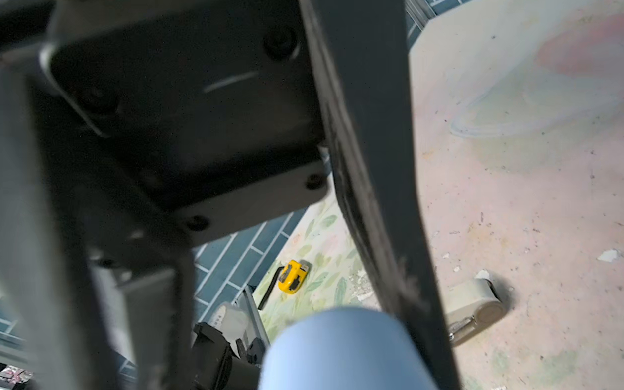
Prompt: What's the depth to the surface at (622,189)? Reply in plain English.
Response: The z-distance from the camera to the surface at (622,189) is 9.6 in.

Prompt: What's the depth to the surface at (551,148)? Reply in plain English.
Response: The z-distance from the camera to the surface at (551,148) is 12.5 in.

Prompt: What's the depth to the surface at (557,147)? Reply in plain English.
Response: The z-distance from the camera to the surface at (557,147) is 12.4 in.

Prompt: What's the depth to the surface at (558,109)? Reply in plain English.
Response: The z-distance from the camera to the surface at (558,109) is 13.3 in.

Prompt: What's the depth to the surface at (266,281)? Reply in plain English.
Response: The z-distance from the camera to the surface at (266,281) is 27.6 in.

Prompt: What's the depth to the surface at (546,214)? Reply in plain English.
Response: The z-distance from the camera to the surface at (546,214) is 11.1 in.

Prompt: What is the depth value of the surface at (621,146)? Reply in plain English.
Response: The camera's distance to the surface at (621,146) comes out to 10.3 in.

Prompt: What distance separates the surface at (546,214) from the surface at (558,109)? Reply in plain English.
Response: From the surface at (546,214) to the surface at (558,109) it is 4.9 in.

